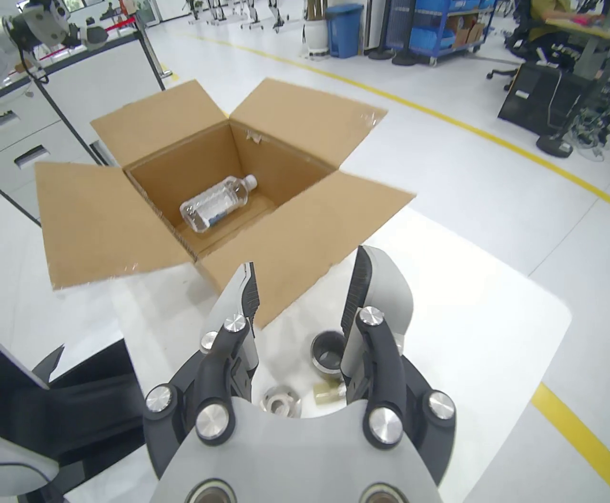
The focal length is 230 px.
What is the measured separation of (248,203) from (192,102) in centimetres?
23.8

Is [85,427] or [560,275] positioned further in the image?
[560,275]

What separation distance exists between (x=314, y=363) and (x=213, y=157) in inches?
18.00

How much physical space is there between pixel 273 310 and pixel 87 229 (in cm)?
23.5

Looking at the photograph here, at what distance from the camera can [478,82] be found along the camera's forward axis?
7.595 feet

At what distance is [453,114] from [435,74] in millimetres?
970

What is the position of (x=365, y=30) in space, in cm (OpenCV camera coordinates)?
(76.0, -276.2, 267.7)

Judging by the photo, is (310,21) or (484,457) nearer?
(484,457)

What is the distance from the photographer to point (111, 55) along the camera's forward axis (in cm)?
69.7

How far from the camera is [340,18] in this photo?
255.0 centimetres

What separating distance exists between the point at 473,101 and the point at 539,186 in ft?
3.993

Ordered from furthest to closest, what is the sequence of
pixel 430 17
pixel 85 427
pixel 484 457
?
pixel 430 17 > pixel 85 427 > pixel 484 457

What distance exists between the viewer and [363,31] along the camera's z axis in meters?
2.707

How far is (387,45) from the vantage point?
2.774 metres

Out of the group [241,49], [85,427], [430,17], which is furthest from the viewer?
[241,49]

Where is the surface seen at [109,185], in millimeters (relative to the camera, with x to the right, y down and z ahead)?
(-298, -107, 347)

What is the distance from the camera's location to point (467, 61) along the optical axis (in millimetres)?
2689

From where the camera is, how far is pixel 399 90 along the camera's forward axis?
2.255m

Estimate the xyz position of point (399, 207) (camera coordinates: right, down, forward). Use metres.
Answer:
(0.110, -0.052, 0.265)

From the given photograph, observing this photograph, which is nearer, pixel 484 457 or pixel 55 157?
pixel 484 457

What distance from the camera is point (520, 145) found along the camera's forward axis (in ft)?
5.359

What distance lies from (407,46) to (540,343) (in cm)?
359.5

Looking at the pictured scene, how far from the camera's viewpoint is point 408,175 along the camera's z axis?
152.3 centimetres
